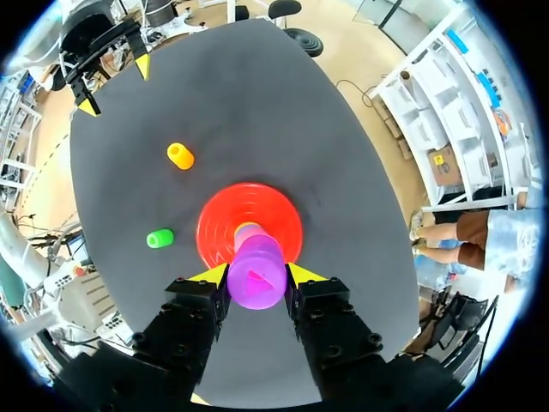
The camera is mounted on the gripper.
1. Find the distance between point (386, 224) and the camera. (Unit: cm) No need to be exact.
31 centimetres.
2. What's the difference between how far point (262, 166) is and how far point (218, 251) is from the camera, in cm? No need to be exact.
4 centimetres.
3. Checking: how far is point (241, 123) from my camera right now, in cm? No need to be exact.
31 centimetres.
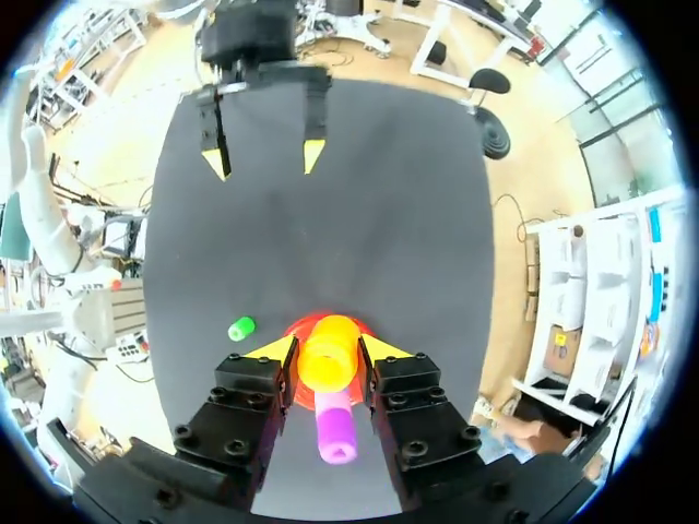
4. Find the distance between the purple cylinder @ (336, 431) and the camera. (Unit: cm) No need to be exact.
15 centimetres.
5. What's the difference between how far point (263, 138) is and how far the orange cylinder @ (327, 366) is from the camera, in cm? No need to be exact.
27 centimetres.
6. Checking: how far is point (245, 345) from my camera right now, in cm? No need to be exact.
33 centimetres.
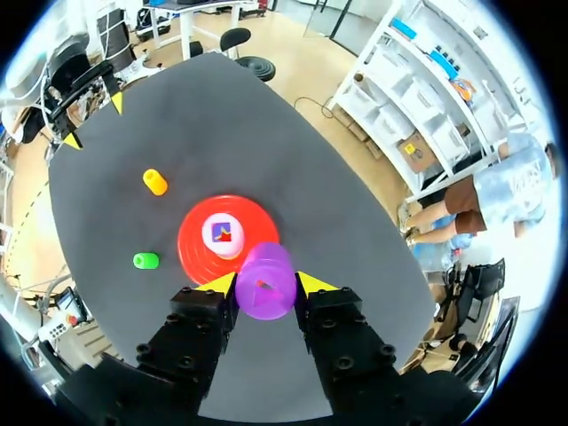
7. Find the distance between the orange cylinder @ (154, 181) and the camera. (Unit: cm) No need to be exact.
26 centimetres.
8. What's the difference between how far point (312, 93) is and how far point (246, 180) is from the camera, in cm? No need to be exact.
113 centimetres.
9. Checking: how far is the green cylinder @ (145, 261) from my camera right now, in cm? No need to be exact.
23 centimetres.
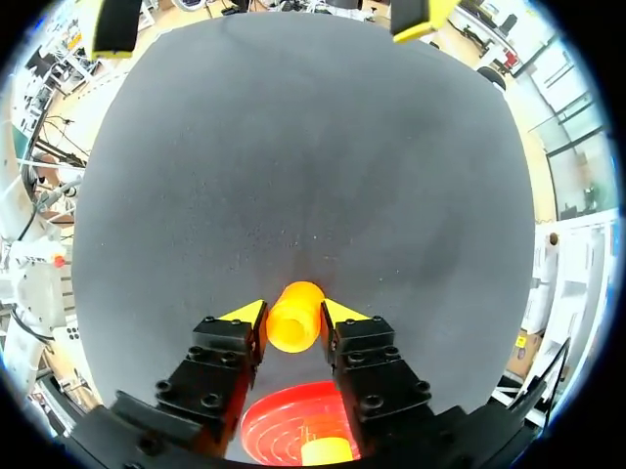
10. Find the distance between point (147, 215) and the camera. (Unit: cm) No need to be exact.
15 centimetres.
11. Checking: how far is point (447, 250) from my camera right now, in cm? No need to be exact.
15 centimetres.
